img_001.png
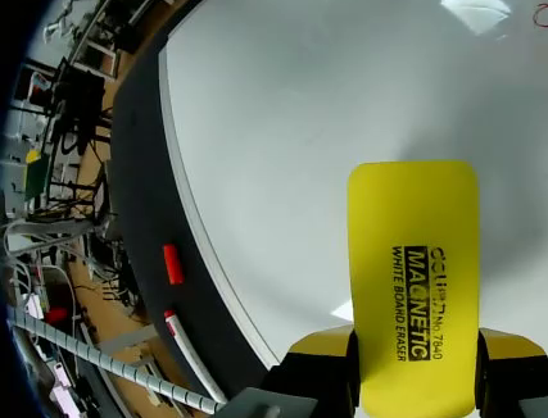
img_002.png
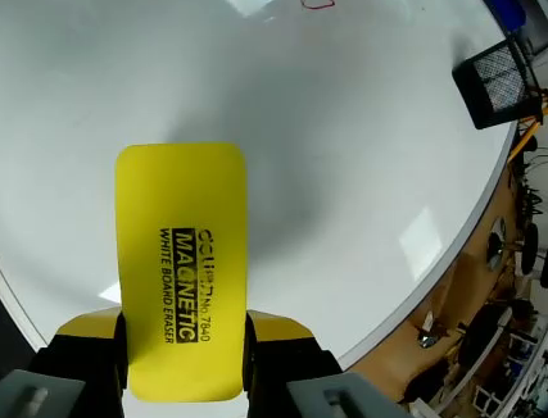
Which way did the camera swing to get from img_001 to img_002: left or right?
right
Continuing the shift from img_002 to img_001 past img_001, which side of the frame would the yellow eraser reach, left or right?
right
